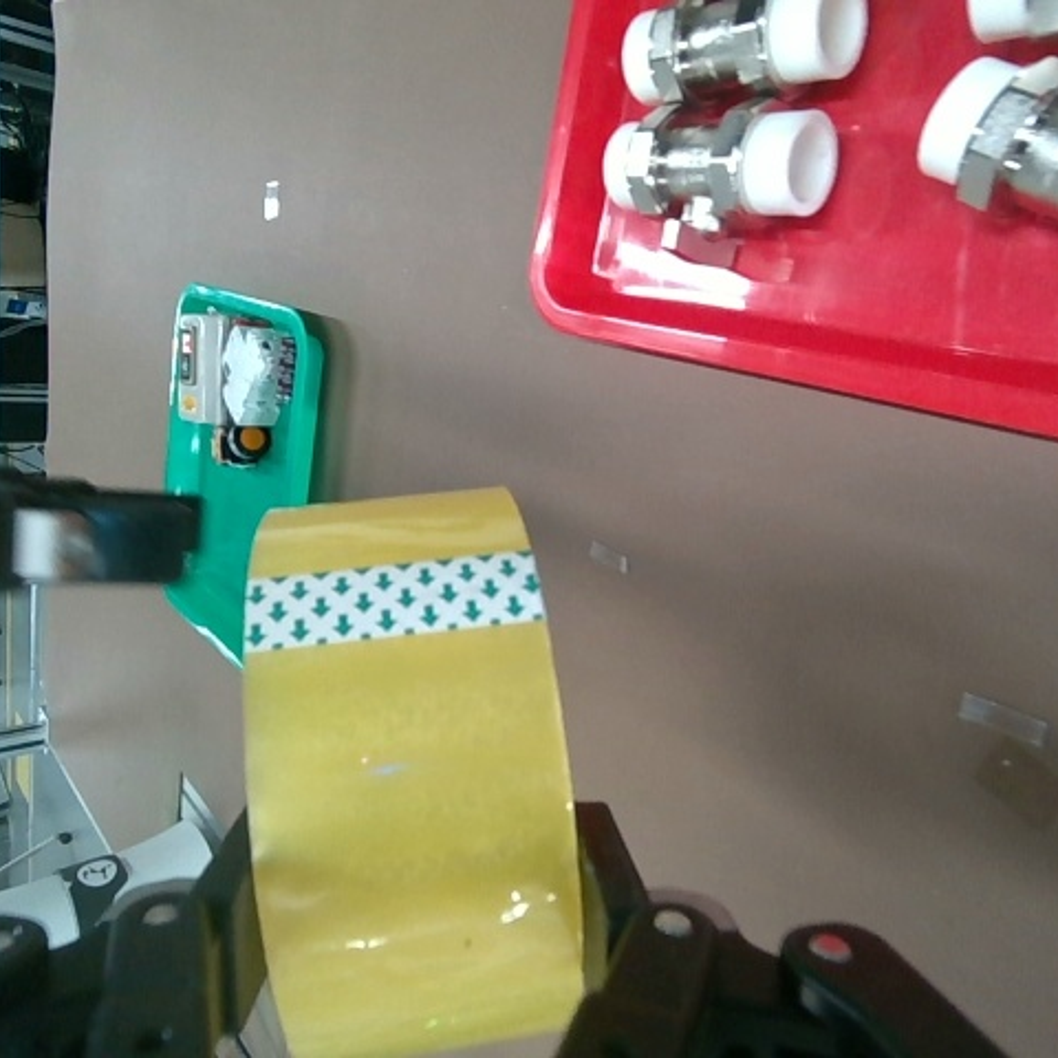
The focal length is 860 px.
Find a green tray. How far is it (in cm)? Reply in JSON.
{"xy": [208, 596], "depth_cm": 86.9}
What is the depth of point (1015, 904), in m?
0.336
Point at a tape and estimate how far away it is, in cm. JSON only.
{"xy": [417, 893], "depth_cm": 12.1}
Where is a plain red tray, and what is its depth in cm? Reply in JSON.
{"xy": [909, 298], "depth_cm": 35.0}
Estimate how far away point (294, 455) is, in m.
0.704
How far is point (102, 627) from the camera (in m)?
1.186
